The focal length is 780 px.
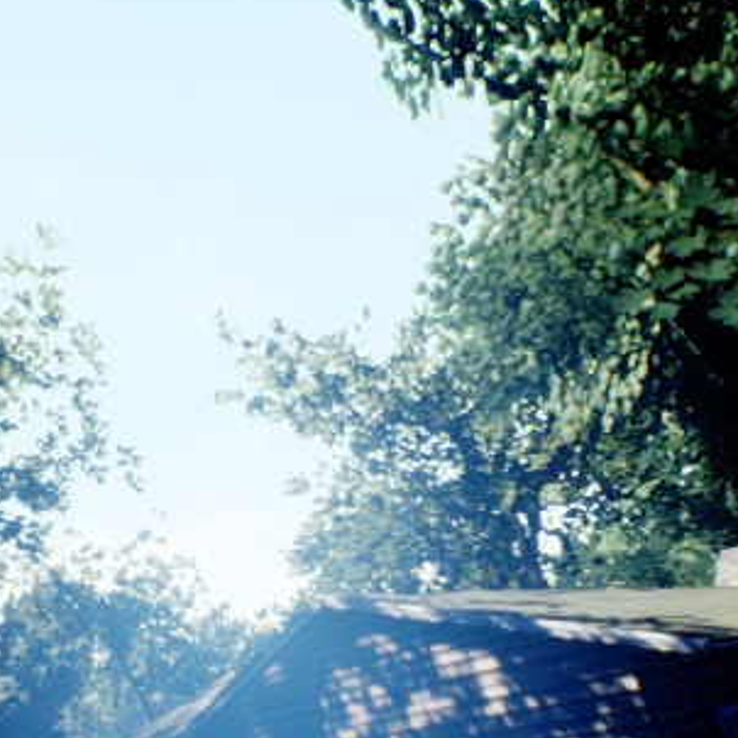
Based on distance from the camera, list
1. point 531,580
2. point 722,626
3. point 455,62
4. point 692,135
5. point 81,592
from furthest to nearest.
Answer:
point 81,592, point 531,580, point 692,135, point 455,62, point 722,626

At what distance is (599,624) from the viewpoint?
36.9 feet

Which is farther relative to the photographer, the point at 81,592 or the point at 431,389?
the point at 81,592

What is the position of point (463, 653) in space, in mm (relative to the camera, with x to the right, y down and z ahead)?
(1536, 4806, 12927)

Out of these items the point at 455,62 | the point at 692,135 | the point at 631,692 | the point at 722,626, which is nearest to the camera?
the point at 631,692

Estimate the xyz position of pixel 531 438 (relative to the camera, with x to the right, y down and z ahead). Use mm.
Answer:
(6207, 3129, 33113)

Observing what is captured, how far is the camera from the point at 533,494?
34716mm

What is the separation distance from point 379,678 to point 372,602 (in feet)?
5.21

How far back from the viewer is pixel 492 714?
12.4 metres

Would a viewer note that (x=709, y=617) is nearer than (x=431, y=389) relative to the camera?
Yes

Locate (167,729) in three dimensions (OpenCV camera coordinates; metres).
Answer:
(-5.46, 9.93, 19.56)

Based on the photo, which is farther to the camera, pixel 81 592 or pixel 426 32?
pixel 81 592

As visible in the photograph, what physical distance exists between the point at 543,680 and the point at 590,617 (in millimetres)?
1250

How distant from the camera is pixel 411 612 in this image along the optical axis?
13.1 metres

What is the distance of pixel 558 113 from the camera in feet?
47.0

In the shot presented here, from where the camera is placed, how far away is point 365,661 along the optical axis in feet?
46.7

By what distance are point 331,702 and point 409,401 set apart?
2715cm

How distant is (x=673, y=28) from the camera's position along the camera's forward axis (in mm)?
13804

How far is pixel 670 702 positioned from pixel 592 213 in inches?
426

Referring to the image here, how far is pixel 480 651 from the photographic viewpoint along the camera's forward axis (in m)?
12.7

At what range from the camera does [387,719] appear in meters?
13.6

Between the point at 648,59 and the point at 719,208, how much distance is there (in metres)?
4.84

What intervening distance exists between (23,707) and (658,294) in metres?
70.3
